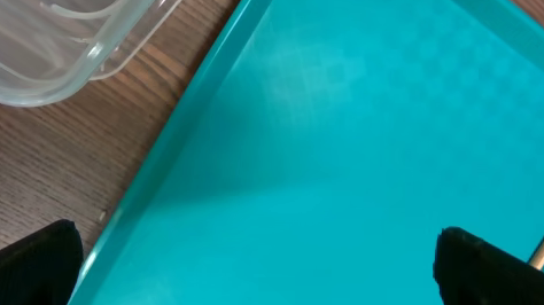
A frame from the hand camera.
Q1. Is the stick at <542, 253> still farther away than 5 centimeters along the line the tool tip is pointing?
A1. yep

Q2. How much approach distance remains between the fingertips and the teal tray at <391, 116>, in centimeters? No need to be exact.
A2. 14

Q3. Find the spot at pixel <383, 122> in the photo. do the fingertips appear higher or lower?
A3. lower

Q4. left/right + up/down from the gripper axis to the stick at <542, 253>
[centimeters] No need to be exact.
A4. right: 21; down: 14

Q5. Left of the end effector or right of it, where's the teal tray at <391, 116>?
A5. right

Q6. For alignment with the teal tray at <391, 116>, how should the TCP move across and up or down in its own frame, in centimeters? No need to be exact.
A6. right: 8; down: 4

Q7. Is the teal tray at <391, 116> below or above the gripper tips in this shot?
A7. above

